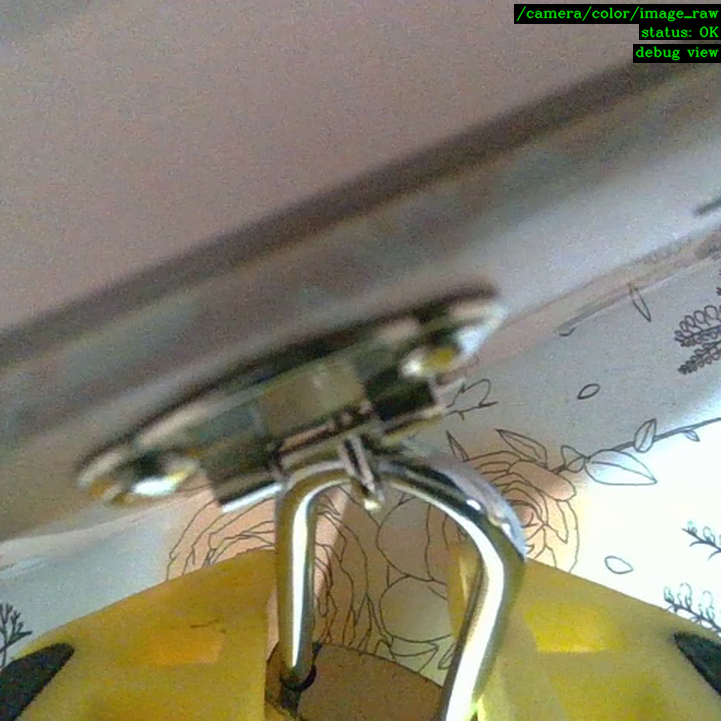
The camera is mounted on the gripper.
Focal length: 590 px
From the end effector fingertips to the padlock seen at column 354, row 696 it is 1.9 centimetres.
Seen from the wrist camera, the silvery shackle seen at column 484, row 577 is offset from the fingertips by 1.3 centimetres to the right.
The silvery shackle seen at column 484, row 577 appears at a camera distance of 6.9 centimetres.
